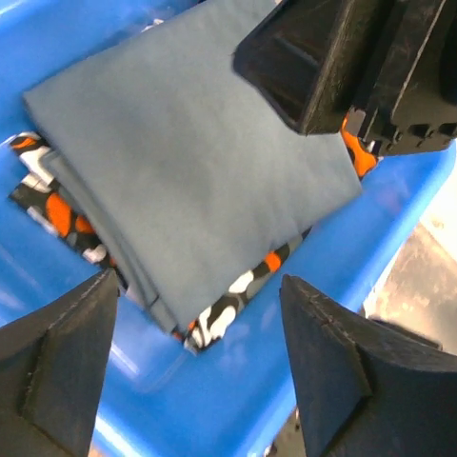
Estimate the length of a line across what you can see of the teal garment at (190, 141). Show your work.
Actual size ≈ 21.7 cm
Edges: (139, 35), (251, 267)
Size in the image = √((251 - 139)² + (267 - 35)²) = 258 px
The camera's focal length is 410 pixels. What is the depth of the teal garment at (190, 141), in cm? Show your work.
Depth = focal length × actual size / size in the image = 410 × 21.7 / 258 = 34.5 cm
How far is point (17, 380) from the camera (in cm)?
7.1
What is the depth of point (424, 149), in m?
0.144
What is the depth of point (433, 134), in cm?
14.1
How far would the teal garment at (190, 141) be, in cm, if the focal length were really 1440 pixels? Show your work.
Depth = focal length × actual size / size in the image = 1440 × 21.7 / 258 = 121.1 cm
